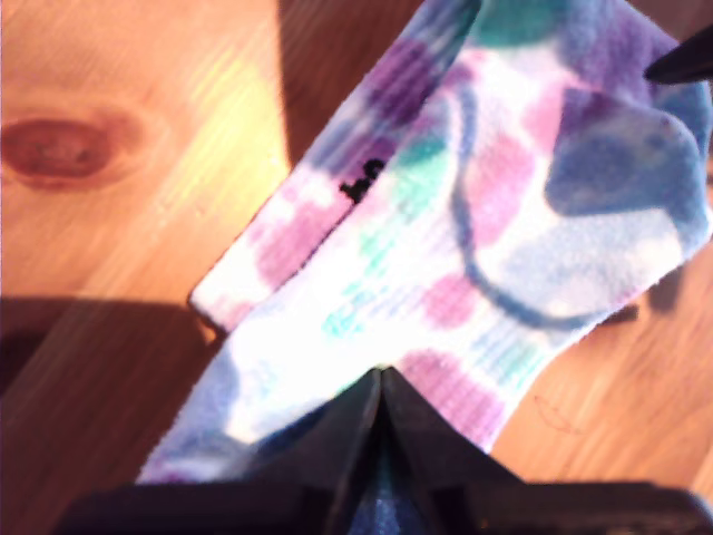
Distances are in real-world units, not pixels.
spatial distance the spot at pixel (524, 311) to the spot at pixel (408, 494): 64 mm
distance the spot at pixel (554, 294) to the spot at pixel (355, 358): 58 mm
the spot at pixel (55, 455) camera depth: 119 mm
depth to the spot at pixel (554, 294): 138 mm
estimated 3D distance, the spot at pixel (499, 108) to the spot at pixel (55, 455): 139 mm
range to the spot at pixel (499, 108): 133 mm
the spot at pixel (524, 311) range from camera: 137 mm
depth at the spot at pixel (206, 187): 123 mm
